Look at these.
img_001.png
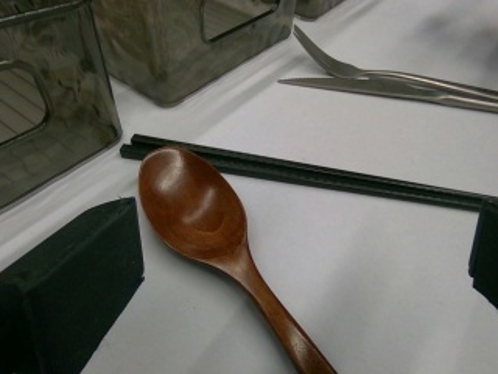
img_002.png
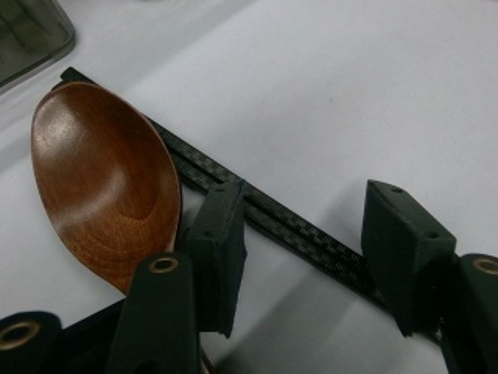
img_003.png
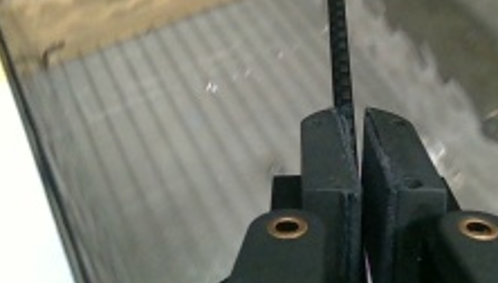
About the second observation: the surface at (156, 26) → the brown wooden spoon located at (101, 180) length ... 8 cm
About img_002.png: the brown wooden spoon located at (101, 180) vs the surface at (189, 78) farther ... The surface at (189, 78)
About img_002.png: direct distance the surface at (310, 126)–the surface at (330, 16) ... 6 cm
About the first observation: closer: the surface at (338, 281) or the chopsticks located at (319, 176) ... The surface at (338, 281)
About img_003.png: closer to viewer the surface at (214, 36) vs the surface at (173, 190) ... The surface at (173, 190)
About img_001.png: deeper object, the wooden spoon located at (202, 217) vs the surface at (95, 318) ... The wooden spoon located at (202, 217)
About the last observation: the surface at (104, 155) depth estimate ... 24 cm
